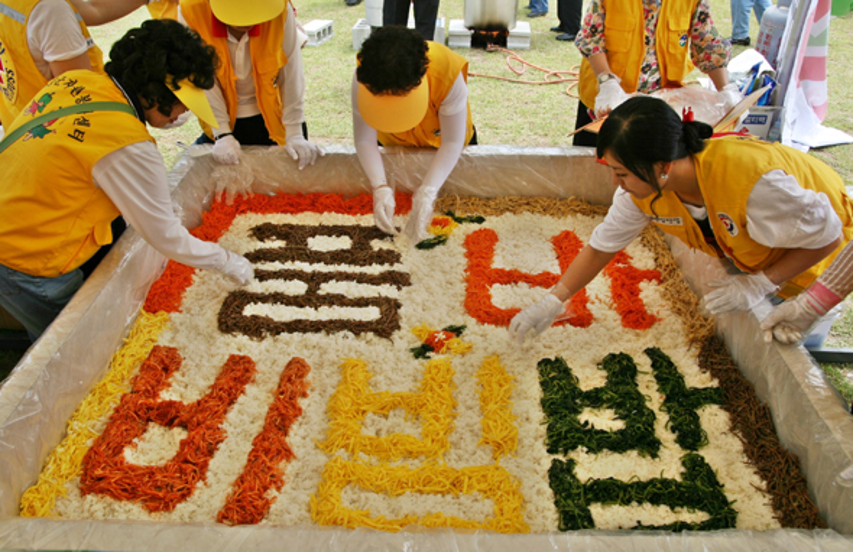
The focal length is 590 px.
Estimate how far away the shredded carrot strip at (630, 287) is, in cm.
257.0
